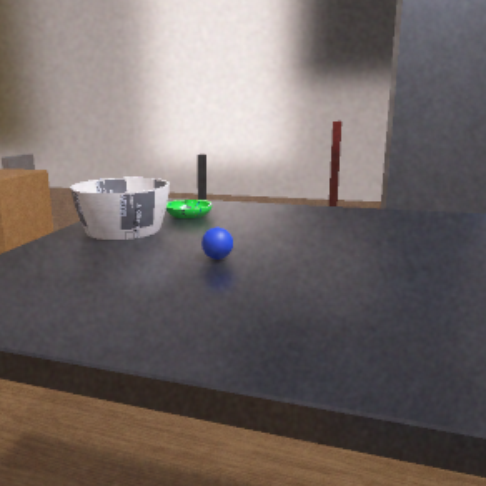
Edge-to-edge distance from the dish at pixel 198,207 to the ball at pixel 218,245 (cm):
19.1
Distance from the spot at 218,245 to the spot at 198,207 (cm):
30.0
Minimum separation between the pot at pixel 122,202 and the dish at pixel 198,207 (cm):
3.3
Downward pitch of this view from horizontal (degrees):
17
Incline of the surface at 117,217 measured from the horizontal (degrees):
76
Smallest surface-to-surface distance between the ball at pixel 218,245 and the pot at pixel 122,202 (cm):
11.9
